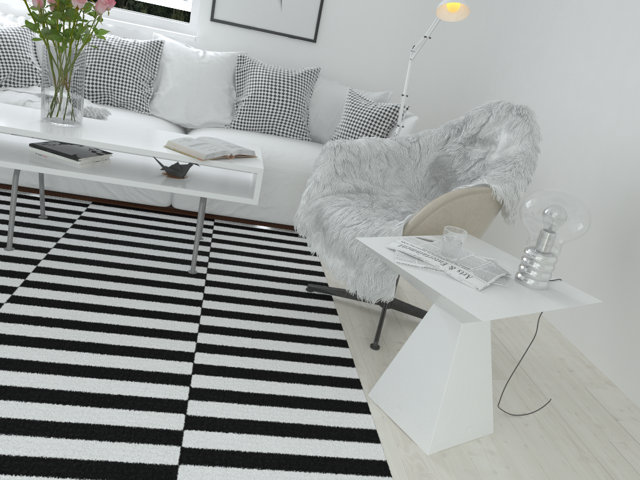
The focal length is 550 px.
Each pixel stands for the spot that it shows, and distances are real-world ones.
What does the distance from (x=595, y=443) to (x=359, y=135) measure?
200 centimetres

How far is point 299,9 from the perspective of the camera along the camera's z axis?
3.73m

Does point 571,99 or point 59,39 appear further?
point 571,99

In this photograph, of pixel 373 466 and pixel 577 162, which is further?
pixel 577 162

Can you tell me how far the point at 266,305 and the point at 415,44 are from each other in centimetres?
249

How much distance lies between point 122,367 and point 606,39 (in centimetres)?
250

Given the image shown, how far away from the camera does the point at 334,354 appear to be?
2.01 meters

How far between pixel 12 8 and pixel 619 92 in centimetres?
354

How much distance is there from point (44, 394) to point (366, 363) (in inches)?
41.1

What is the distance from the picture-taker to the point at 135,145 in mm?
2237

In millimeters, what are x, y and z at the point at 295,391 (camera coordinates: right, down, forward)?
(-78, 480, 1756)

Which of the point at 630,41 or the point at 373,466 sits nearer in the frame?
the point at 373,466

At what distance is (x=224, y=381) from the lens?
5.68ft

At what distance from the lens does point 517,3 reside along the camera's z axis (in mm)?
3475

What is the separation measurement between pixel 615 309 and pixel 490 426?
3.02ft

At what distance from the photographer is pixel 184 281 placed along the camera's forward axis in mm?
2327

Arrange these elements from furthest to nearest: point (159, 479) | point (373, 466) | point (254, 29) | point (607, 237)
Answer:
point (254, 29) > point (607, 237) > point (373, 466) > point (159, 479)

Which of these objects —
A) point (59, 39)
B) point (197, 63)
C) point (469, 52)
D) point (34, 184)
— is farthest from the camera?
point (469, 52)

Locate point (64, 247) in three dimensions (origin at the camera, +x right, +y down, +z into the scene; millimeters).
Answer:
(-1109, 34, 2409)

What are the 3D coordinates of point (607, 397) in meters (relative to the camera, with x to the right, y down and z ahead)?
(1.10, 0.60, 2.12)

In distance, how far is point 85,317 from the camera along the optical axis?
1920 mm

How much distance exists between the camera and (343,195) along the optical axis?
2276 mm

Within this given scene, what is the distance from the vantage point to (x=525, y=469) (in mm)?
1621
